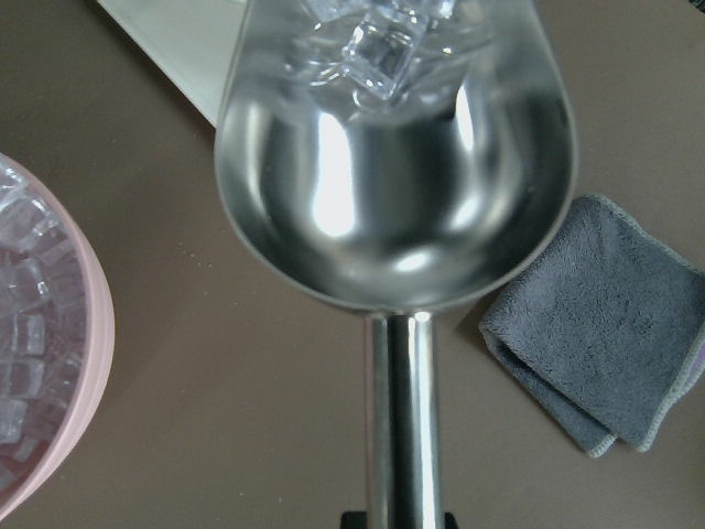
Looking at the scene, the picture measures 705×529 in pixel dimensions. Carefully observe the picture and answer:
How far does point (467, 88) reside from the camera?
0.548 feet

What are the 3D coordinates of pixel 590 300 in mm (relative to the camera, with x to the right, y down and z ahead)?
(151, 24, 325)

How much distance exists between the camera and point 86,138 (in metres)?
0.344

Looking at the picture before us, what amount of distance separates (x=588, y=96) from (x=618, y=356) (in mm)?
183

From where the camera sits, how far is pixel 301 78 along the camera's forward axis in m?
0.159

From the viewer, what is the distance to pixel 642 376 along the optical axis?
0.315 m

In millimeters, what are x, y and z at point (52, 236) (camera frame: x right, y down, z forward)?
(-159, -14, 268)

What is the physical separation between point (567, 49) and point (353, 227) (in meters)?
0.302

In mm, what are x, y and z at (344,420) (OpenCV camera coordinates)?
(-6, 96, 311)

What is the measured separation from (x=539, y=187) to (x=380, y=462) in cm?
16.0

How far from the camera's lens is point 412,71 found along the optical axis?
0.526 feet

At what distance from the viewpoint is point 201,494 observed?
30.0 centimetres

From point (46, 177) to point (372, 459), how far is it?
1.077 ft

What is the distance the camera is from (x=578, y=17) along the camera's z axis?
1.235 feet

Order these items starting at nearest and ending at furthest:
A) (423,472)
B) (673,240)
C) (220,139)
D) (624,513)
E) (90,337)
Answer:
(423,472), (220,139), (90,337), (624,513), (673,240)

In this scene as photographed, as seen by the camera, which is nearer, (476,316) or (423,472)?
(423,472)

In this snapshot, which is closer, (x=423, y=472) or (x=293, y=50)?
(x=423, y=472)

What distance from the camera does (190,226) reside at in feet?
1.094

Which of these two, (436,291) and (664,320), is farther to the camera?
(664,320)

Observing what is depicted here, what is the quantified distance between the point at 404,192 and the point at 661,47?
0.329 meters

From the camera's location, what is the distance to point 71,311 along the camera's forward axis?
0.884 feet

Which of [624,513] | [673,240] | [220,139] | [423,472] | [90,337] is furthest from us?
[673,240]

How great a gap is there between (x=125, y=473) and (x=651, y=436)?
1.036 ft
